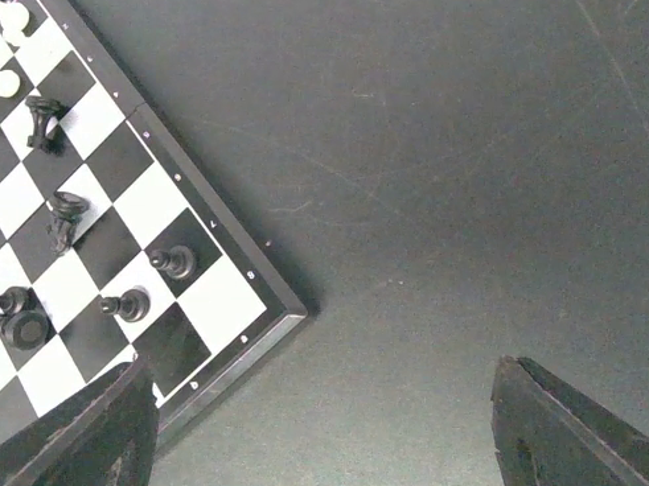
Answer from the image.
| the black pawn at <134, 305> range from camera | 241 mm |
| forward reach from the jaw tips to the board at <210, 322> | 114 mm |
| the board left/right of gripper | left |
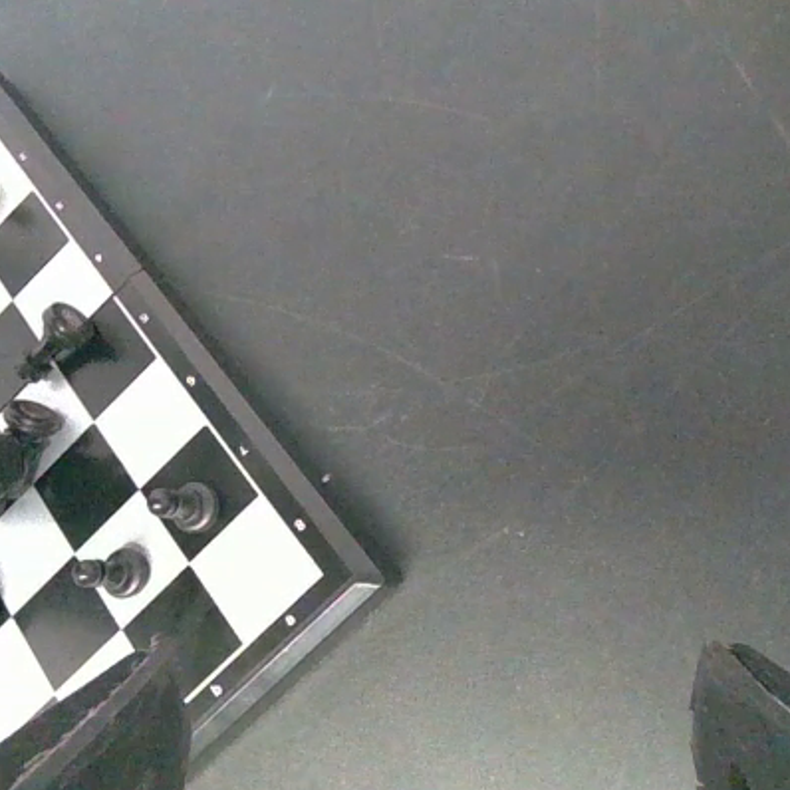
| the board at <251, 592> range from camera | 234 mm |
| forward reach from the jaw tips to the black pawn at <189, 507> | 129 mm |
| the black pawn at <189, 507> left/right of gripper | left |
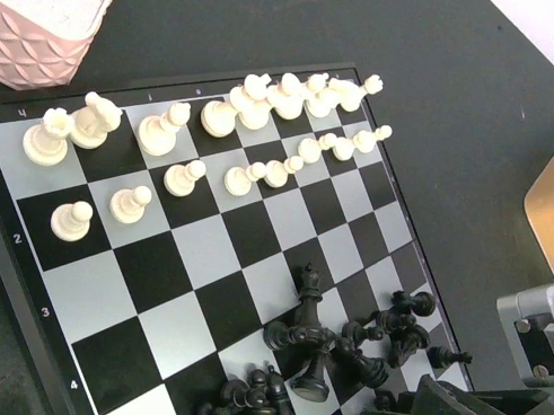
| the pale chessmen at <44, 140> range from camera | 179 mm |
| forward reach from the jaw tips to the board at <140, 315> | 95 mm |
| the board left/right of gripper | left |
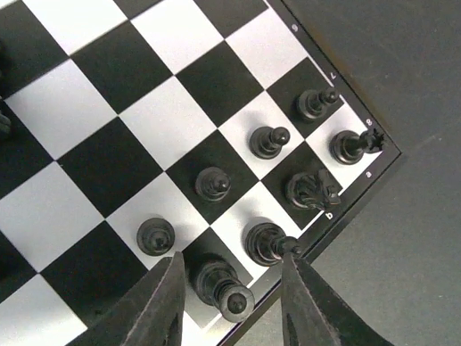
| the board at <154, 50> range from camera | 160 mm |
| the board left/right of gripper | left |
